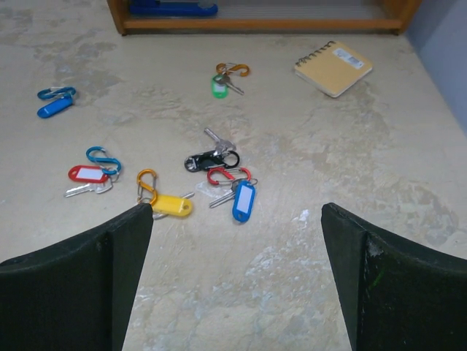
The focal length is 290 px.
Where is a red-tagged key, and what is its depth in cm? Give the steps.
Location: (80, 173)
Edge pixels: (68, 174), (105, 174)
Size in the image = 105 - 68 = 37 px
True size ≈ 4.5 cm
Depth = focal length * true size / size in the image = 290 * 4.5 / 37 = 35.3 cm
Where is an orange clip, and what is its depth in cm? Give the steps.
Location: (228, 69)
Edge pixels: (216, 68), (249, 70)
Size in the image = sqrt((249 - 216)^2 + (70 - 68)^2) = 33 px
True size ≈ 5.2 cm
Depth = focal length * true size / size in the image = 290 * 5.2 / 33 = 45.7 cm
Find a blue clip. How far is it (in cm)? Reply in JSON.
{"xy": [63, 94], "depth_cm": 40.0}
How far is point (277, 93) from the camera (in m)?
0.42
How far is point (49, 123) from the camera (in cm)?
37.6
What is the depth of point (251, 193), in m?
0.33
